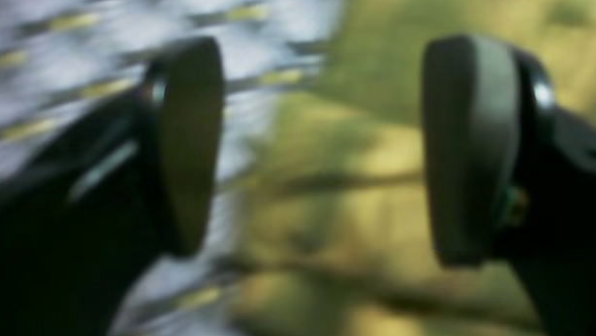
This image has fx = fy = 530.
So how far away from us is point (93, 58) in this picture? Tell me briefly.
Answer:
Measured from the camera, point (93, 58) is 19.3 centimeters away.
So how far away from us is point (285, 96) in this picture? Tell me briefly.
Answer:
Measured from the camera, point (285, 96) is 19.1 centimeters away.
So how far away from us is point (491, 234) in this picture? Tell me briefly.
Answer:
Measured from the camera, point (491, 234) is 8.8 centimeters away.
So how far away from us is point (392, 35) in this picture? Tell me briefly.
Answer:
Measured from the camera, point (392, 35) is 19.0 centimeters away.
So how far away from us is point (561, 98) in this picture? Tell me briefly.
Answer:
Measured from the camera, point (561, 98) is 19.1 centimeters away.
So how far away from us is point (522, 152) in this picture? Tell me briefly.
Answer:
Measured from the camera, point (522, 152) is 8.2 centimeters away.
